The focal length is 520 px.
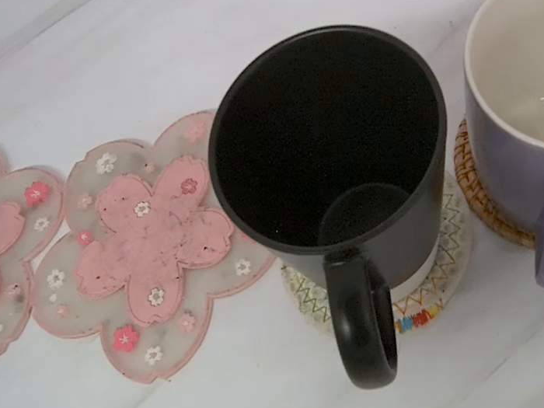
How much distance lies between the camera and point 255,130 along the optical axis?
0.222 meters

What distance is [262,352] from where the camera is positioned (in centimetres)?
27.8

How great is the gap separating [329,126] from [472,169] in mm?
88

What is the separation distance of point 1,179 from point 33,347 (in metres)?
0.121

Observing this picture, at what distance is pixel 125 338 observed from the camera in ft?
1.017

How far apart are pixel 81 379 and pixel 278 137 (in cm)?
17.6

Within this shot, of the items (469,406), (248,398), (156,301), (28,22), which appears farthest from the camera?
(28,22)

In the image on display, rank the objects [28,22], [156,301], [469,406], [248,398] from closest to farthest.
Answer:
[469,406] < [248,398] < [156,301] < [28,22]

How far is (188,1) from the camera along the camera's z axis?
16.21 inches

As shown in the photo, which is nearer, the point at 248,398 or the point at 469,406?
the point at 469,406

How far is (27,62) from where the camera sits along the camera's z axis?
0.443m

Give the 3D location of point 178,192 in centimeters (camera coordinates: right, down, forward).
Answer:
(-5.3, -0.6, 33.8)

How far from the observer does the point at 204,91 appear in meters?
0.369

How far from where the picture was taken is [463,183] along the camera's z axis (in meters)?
0.269

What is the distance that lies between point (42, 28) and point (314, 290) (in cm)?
31.4

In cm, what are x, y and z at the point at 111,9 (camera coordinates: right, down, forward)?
(-11.6, -13.8, 43.7)

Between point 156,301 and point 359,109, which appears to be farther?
point 156,301

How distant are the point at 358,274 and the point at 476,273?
10.8 centimetres

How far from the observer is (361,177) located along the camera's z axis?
0.271 metres

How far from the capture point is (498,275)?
0.247 metres

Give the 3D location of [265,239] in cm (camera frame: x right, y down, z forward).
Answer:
(-0.1, 1.2, 18.1)

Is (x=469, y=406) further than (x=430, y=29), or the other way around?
(x=430, y=29)

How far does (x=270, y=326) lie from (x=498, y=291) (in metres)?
0.121
